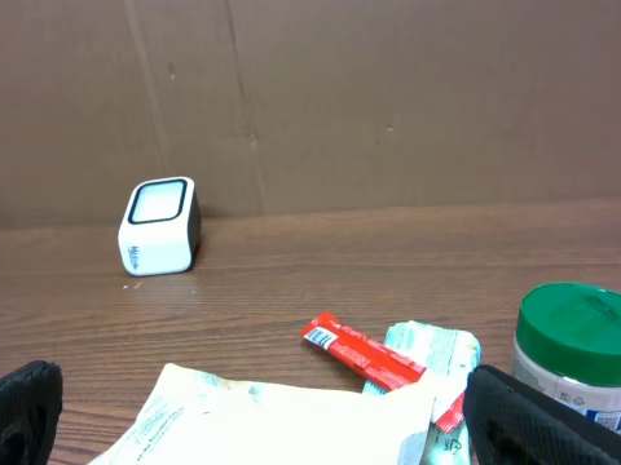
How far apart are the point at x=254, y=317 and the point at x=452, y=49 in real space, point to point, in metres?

It's about 0.402 m.

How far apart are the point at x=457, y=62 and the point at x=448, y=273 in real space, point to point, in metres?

It's about 0.268 m.

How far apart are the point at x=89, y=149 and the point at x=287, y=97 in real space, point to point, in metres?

It's about 0.340 m.

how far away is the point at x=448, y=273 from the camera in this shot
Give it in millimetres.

The depth is 463 mm.

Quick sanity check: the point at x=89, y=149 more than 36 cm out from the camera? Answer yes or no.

yes

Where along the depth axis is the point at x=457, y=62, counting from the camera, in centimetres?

53.9 cm, roughly.

